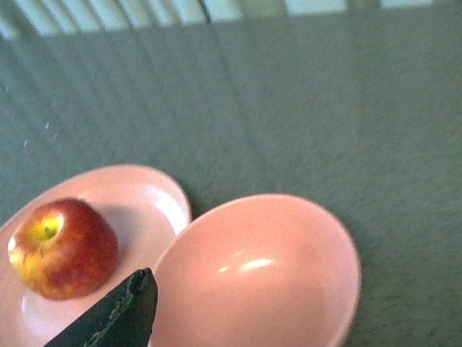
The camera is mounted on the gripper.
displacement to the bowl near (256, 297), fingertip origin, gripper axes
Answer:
left by 3.2cm / down by 16.5cm / forward by 16.0cm
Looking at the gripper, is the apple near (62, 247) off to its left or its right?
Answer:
left
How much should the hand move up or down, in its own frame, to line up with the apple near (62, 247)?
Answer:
down by 14.1cm
